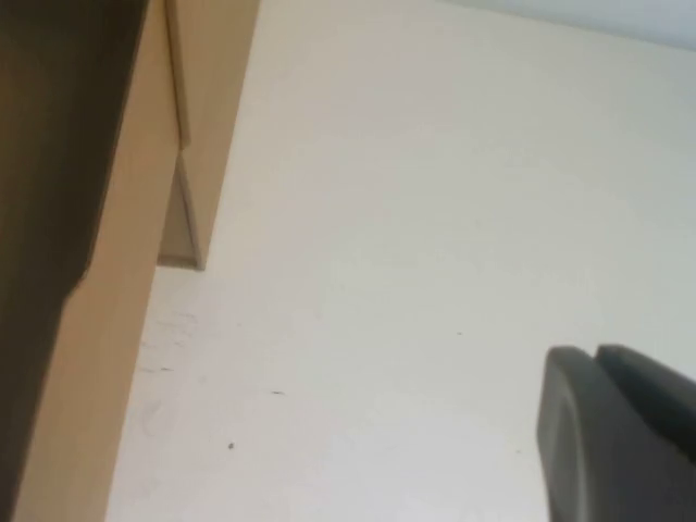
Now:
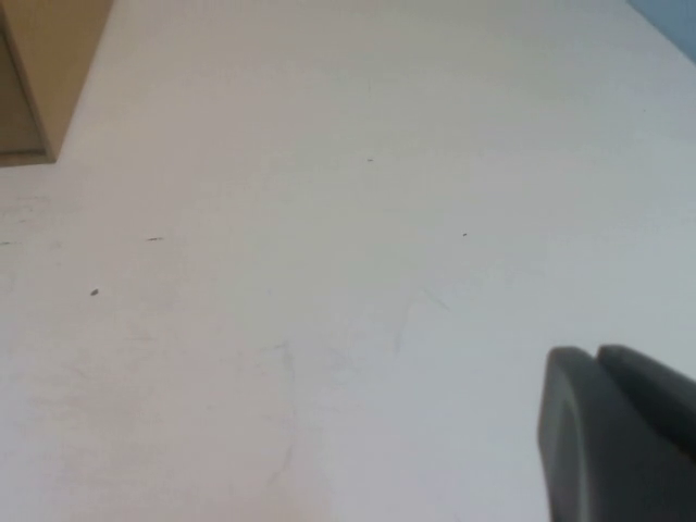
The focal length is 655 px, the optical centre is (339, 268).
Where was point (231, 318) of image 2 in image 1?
[326, 501]
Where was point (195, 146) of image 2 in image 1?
[317, 277]
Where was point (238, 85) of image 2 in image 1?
[362, 193]
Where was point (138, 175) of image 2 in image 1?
[269, 306]
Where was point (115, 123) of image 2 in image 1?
[253, 225]
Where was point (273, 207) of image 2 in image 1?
[372, 378]
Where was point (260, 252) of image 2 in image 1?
[355, 432]
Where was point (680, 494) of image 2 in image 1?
on the gripper
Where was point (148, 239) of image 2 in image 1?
[272, 392]
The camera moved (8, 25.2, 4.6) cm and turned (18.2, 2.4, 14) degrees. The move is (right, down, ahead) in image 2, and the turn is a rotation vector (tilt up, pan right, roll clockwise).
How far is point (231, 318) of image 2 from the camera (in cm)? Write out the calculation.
In image 1: (326, 501)
Lens distortion: small
Corrected for the turn = (326, 501) rotated by (-18.2, -2.4, -14) degrees = (390, 772)
Shift in y = 772 − 318 = 454 px
Pixels from centre = 772 − 268 = 504 px
Depth = (focal length × move down − pixels from centre × move ahead) ÷ shift = (655 × 25.2 − 504 × 4.6) ÷ 454 = (16506 − 2318.4) ÷ 454 = 14187.6 ÷ 454 = 31.3 cm
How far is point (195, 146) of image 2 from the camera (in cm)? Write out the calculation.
In image 1: (317, 277)
Lens distortion: small
Corrected for the turn = (317, 277) rotated by (-18.2, -2.4, -14) degrees = (317, 501)
Shift in y = 501 − 146 = 355 px
Pixels from centre = 501 − 268 = 233 px
Depth = (focal length × move down − pixels from centre × move ahead) ÷ shift = (655 × 25.2 − 233 × 4.6) ÷ 355 = (16506 − 1071.8) ÷ 355 = 15434.2 ÷ 355 = 43.5 cm
